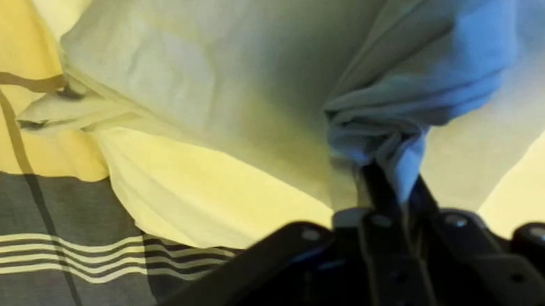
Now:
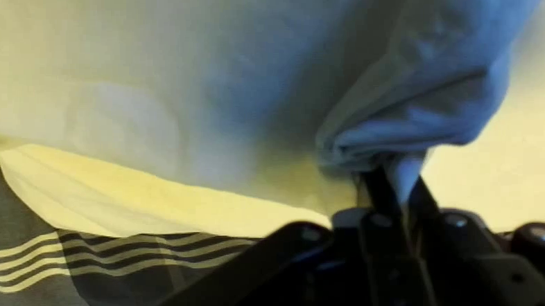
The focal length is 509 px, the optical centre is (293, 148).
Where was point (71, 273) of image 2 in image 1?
[147, 272]
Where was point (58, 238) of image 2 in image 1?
[142, 241]
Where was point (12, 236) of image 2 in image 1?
[106, 235]
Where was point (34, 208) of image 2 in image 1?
[133, 215]
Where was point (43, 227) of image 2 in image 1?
[132, 230]
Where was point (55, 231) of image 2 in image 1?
[142, 235]
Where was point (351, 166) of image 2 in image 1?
moved
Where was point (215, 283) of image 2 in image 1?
on the gripper
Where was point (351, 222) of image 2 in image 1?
on the gripper
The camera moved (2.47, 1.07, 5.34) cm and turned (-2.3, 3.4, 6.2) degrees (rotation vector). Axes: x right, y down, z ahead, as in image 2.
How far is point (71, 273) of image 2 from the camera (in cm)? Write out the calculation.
Match in image 1: (147, 272)
Lens distortion: small
Corrected for the turn = (147, 272) rotated by (2.3, -3.4, -6.2) degrees = (129, 269)
Parallax in x = 129 - 71 = 58 px
Pixels from centre = 129 - 293 = -164 px
Depth = (focal length * move right - pixels from centre * move ahead) / parallax = (509 * 2.47 - (-164) * 5.34) / 58 = (1257.23 - (-875.76)) / 58 = 2132.99 / 58 = 36.8 cm
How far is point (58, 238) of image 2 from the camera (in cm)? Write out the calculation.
Match in image 1: (142, 241)
Lens distortion: small
Corrected for the turn = (142, 241) rotated by (2.3, -3.4, -6.2) degrees = (120, 239)
Parallax in x = 120 - 58 = 62 px
Pixels from centre = 120 - 293 = -173 px
Depth = (focal length * move right - pixels from centre * move ahead) / parallax = (509 * 2.47 - (-173) * 5.34) / 62 = (1257.23 - (-923.82)) / 62 = 2181.05 / 62 = 35.2 cm
